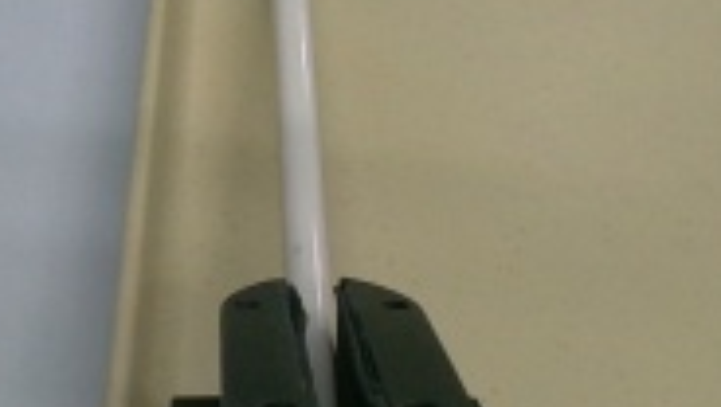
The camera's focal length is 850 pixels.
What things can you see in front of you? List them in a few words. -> White rod, dark gripper fingers, beige surface, blue-grey area
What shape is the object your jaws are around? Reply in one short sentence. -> It is long, thin and straight, like a rod.
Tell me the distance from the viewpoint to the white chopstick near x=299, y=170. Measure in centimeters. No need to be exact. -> 14
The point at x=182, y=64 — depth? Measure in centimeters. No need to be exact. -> 16
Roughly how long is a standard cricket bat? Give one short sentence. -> A cricket bat can be up to about 96.5 centimetres long.
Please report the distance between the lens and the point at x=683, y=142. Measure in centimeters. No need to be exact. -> 19
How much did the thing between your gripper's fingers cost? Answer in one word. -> Unknown
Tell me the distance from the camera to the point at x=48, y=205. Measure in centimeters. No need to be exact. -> 14
